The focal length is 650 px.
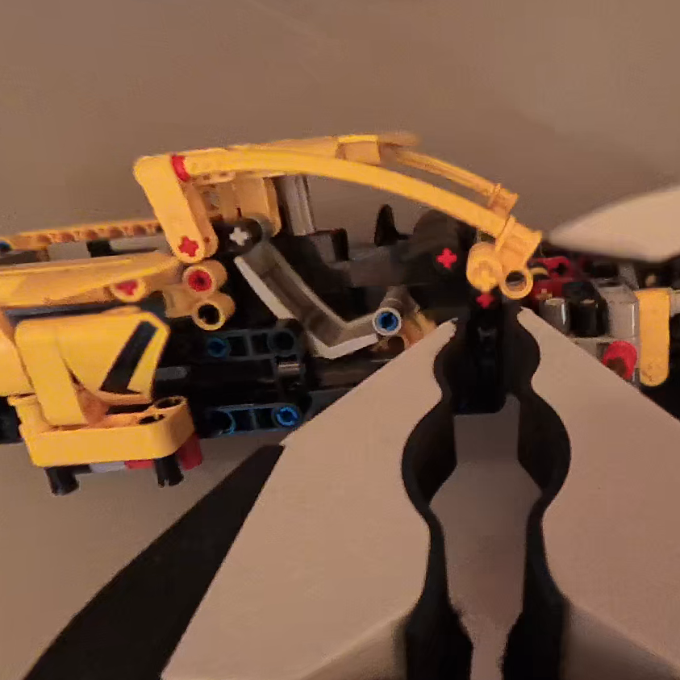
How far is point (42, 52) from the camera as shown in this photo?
0.996 ft

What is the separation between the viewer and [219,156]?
0.495ft

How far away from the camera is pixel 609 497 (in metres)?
0.078

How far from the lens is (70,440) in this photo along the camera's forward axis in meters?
0.151

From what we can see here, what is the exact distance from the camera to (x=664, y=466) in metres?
0.081

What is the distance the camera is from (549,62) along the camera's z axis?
0.336m

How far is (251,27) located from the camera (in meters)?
0.319

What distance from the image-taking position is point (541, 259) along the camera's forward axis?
0.158 m

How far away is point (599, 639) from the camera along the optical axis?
6.2 centimetres
